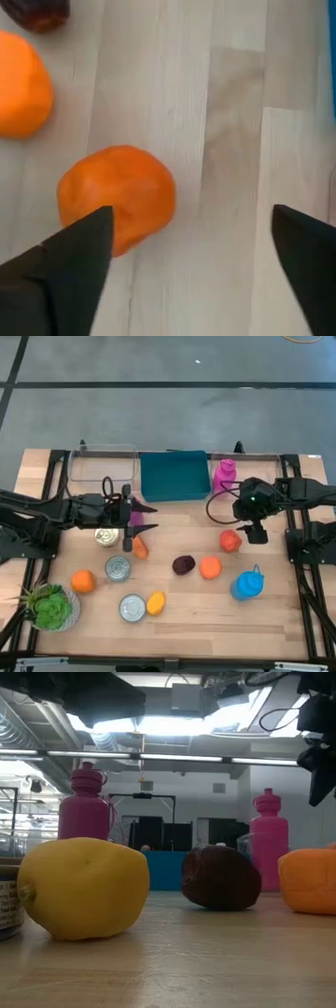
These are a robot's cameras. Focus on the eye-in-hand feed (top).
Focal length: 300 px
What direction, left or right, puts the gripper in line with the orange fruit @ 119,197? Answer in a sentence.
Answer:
The lateral correction needed for the orange fruit @ 119,197 is to the left.
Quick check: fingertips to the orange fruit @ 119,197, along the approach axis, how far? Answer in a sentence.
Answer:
Only counting the approach direction, the orange fruit @ 119,197 is forward of the fingertip plane by 60 millimeters.
